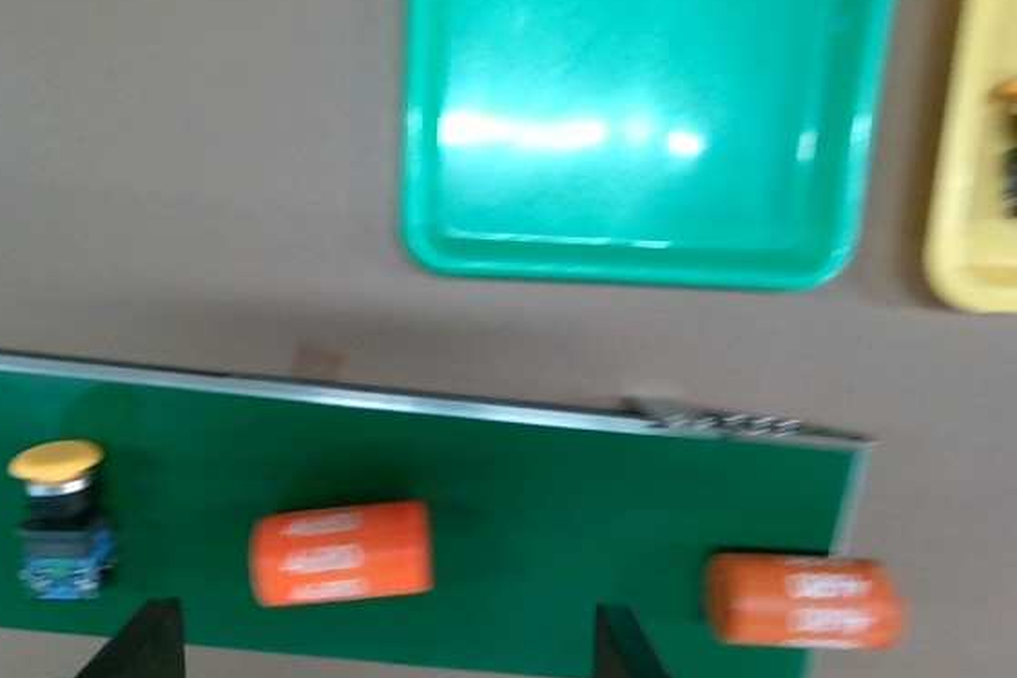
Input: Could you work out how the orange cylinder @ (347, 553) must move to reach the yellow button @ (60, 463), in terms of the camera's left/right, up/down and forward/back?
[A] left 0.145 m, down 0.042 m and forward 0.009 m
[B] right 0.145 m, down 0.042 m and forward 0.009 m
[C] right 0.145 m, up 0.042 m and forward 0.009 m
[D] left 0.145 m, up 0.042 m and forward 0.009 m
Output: D
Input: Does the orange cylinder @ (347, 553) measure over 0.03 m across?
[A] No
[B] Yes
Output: B
